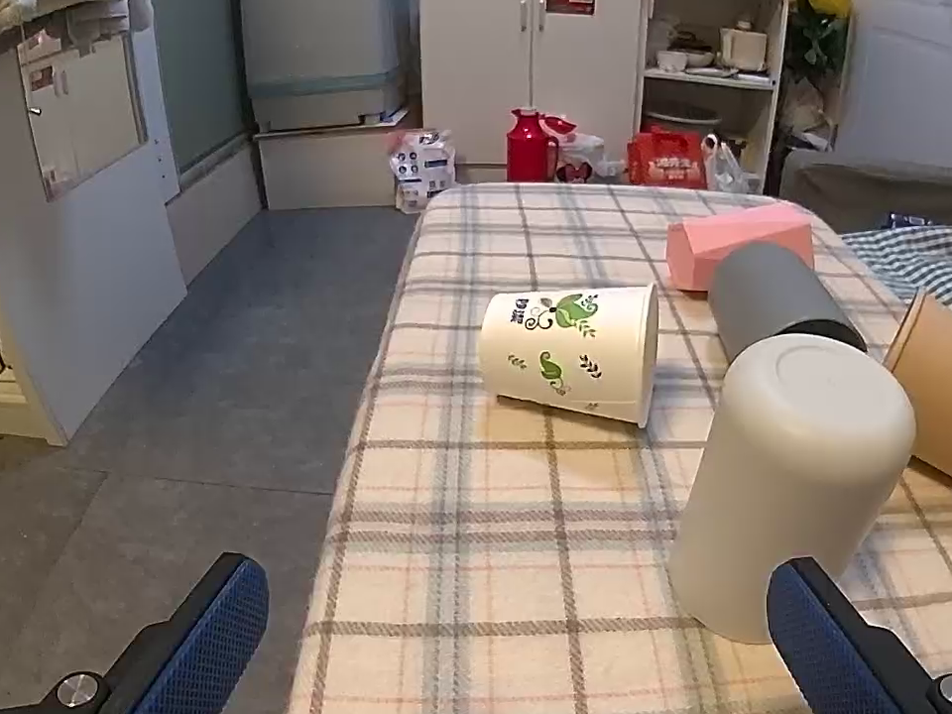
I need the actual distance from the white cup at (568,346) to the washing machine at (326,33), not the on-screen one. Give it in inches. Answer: I get 70.9 in.
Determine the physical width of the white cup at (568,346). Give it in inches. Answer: Somewhere near 2.3 in.
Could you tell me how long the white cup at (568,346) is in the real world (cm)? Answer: Looks like 8.6 cm.
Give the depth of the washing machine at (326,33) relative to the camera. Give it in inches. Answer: That's 62.8 in.
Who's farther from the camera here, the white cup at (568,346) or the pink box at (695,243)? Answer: The pink box lies farther out.
